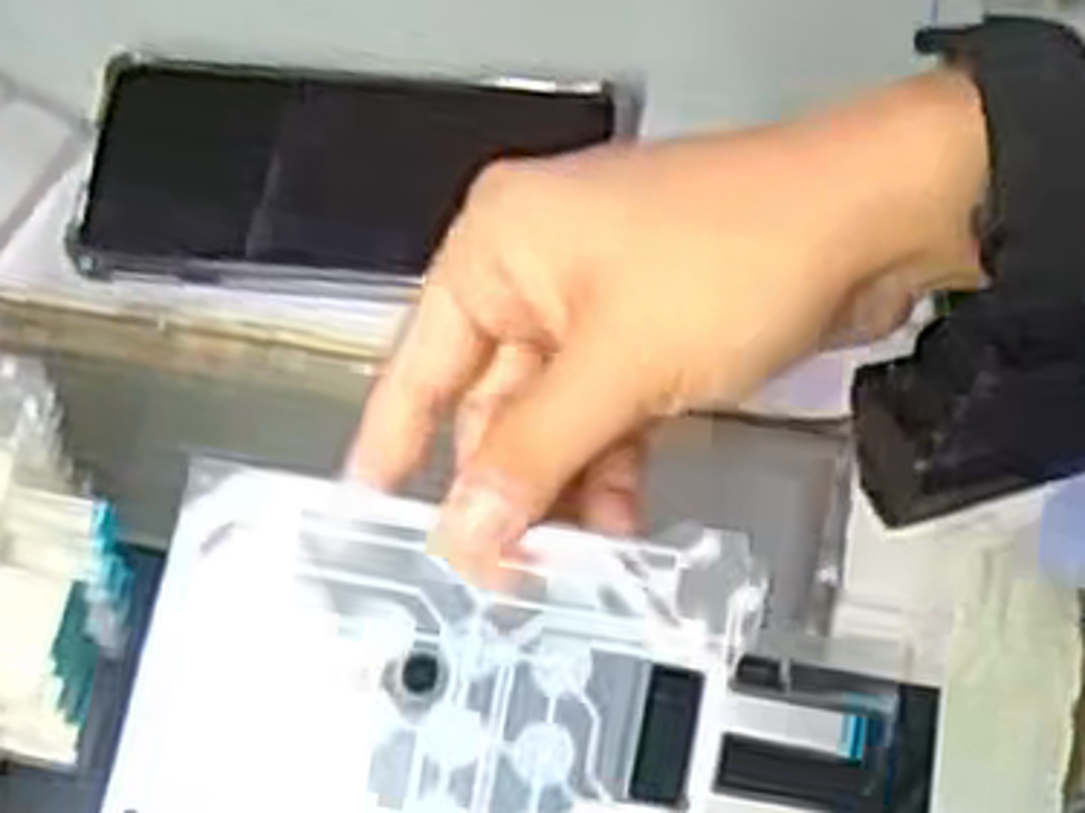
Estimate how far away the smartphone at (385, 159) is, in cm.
59.9
